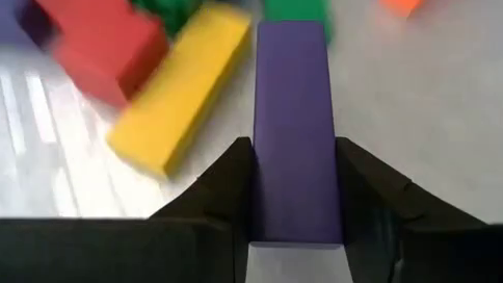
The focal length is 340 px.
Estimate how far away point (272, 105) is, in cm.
9.9
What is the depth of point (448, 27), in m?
0.182
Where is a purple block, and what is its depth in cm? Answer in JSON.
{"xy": [295, 199], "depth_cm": 8.4}
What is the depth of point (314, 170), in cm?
8.8
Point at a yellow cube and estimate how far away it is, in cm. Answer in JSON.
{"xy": [150, 136], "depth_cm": 12.3}
